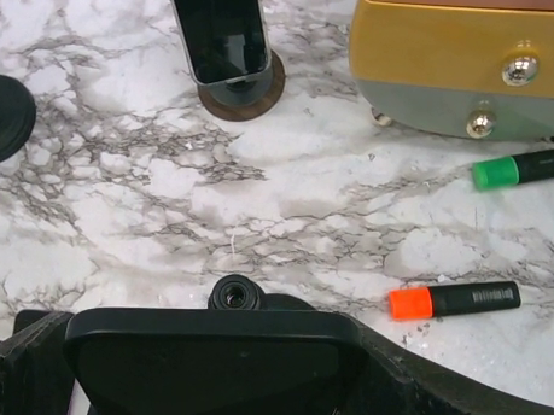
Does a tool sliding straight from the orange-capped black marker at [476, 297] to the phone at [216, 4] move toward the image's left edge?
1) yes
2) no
1

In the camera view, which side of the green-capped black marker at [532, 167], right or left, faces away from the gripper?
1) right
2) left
1

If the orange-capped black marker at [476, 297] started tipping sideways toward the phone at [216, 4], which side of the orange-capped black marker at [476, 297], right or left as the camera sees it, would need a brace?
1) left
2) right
1

